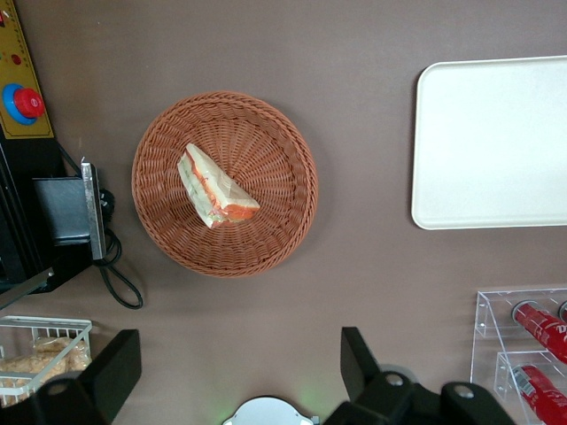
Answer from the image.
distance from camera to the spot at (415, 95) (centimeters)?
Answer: 53.9 cm
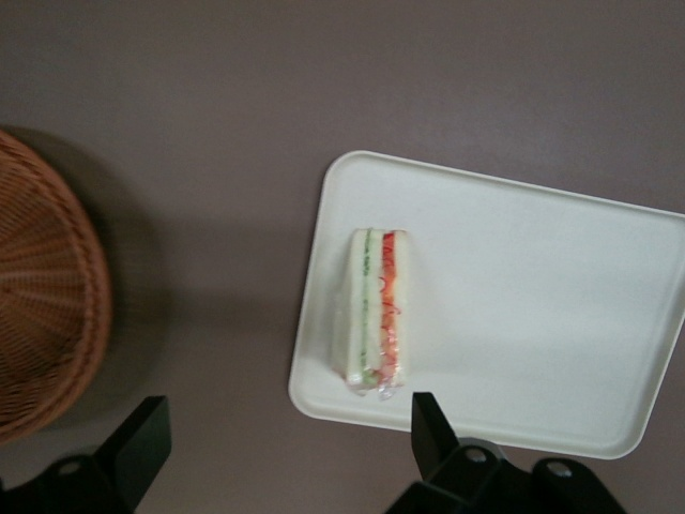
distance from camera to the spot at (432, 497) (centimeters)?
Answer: 8.3 cm
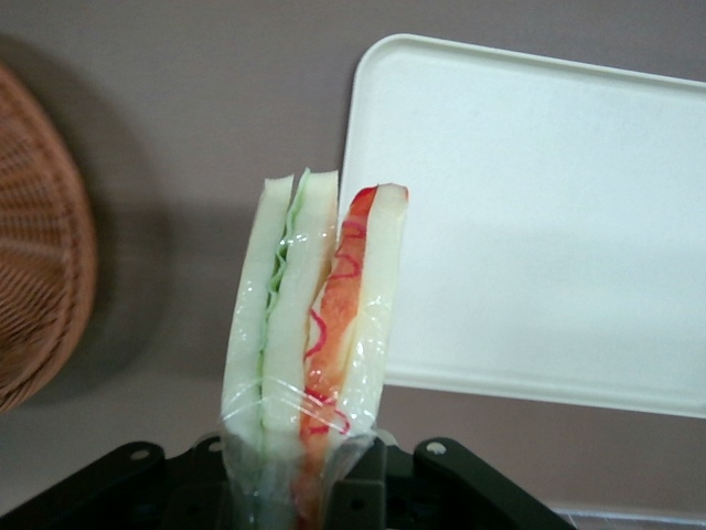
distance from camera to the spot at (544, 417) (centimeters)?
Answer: 38.5 cm
